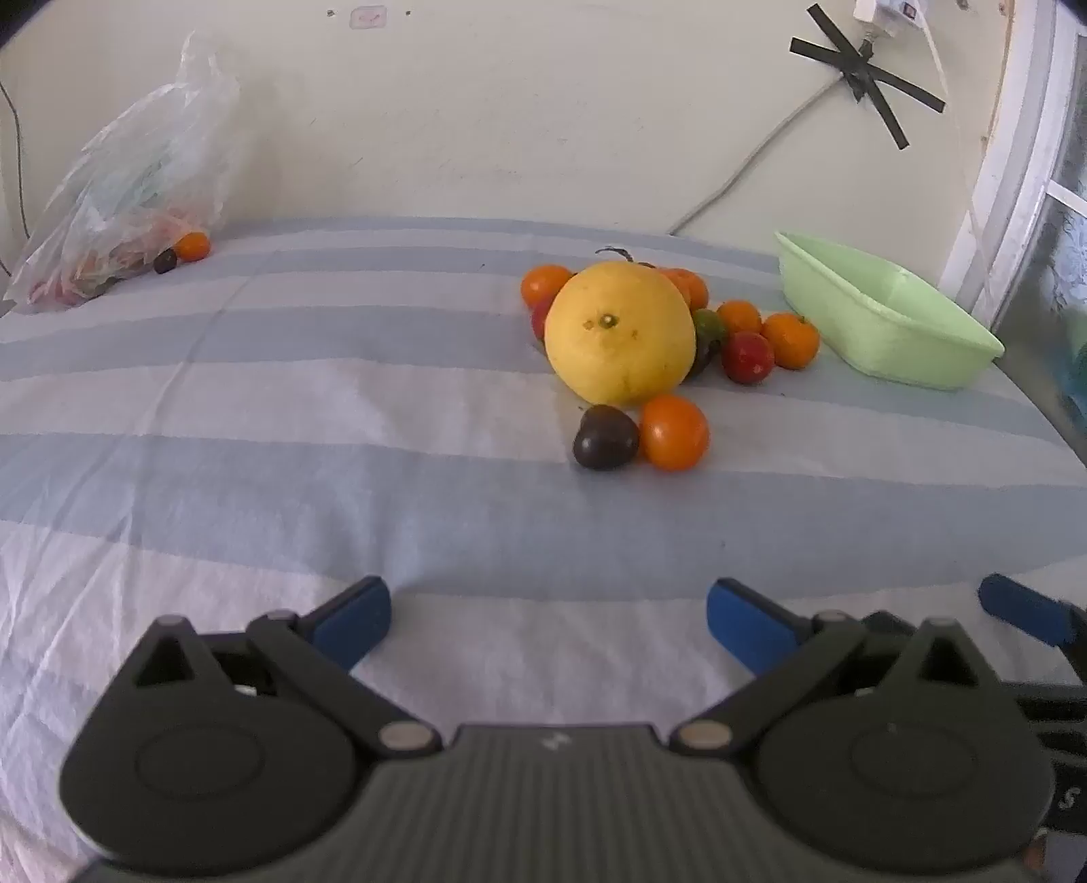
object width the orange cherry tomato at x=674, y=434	1 inch
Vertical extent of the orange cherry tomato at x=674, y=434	1 inch
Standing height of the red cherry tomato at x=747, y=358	1 inch
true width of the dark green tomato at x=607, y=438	1 inch
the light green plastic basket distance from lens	10 inches
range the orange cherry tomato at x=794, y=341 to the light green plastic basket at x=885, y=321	3 inches
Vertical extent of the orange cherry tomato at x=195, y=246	1 inch
